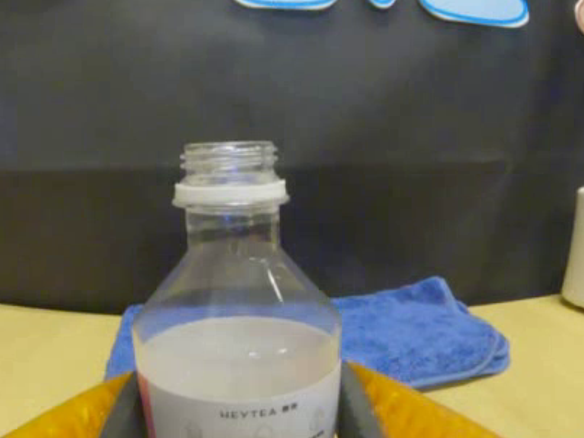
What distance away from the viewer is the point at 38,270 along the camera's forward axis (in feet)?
1.540

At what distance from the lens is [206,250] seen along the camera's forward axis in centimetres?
12.7

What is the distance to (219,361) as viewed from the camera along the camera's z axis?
0.111 metres

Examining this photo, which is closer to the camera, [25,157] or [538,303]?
[25,157]

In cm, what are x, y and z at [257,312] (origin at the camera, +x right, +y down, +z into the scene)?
(-0.9, 2.8, 11.8)

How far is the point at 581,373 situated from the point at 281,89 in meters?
0.457

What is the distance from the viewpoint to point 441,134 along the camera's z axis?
0.514 m

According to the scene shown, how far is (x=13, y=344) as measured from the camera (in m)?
0.392

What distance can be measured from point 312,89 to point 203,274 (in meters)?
0.400

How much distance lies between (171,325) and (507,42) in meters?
0.580

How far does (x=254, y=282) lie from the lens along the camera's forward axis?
0.400ft

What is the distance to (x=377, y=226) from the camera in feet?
1.708

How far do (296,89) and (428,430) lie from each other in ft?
1.419

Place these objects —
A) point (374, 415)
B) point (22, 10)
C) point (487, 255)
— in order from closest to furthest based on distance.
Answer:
1. point (374, 415)
2. point (22, 10)
3. point (487, 255)

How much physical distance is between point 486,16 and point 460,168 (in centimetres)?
22.5

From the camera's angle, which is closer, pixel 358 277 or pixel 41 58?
pixel 41 58

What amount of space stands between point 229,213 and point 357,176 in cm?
39.5

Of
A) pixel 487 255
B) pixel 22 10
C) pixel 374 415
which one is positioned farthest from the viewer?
pixel 487 255

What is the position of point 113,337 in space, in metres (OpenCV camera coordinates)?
(-0.181, 0.145, 0.445)

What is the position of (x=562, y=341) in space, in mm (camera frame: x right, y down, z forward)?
(309, 163, 443)

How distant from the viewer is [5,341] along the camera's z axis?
1.291 ft

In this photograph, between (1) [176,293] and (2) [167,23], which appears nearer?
(1) [176,293]

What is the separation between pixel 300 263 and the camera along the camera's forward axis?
1.682 feet
